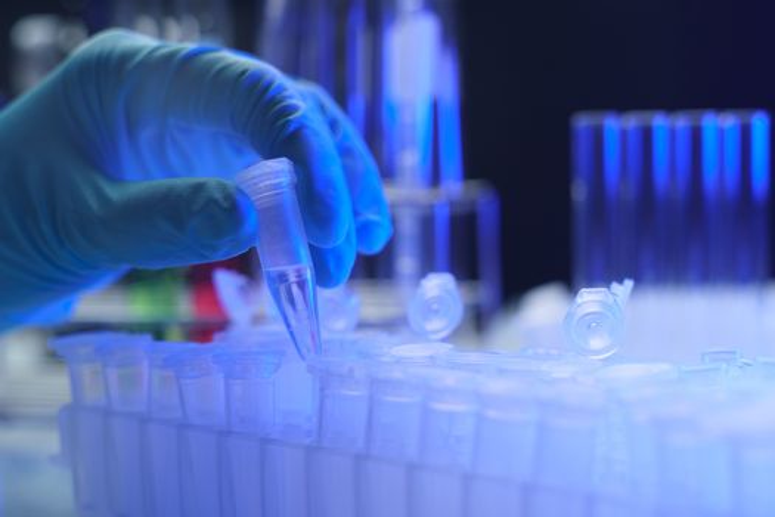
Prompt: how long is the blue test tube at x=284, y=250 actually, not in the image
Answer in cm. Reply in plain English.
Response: around 3.8 cm

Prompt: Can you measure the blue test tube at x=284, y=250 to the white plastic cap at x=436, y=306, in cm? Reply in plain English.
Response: My estimate is 4.2 cm.

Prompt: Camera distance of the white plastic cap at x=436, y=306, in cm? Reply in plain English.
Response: About 28.7 cm.

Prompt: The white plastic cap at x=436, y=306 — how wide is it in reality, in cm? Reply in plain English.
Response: About 1.1 cm across.

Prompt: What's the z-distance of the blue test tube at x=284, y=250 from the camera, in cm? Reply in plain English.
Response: It's 25.9 cm away.

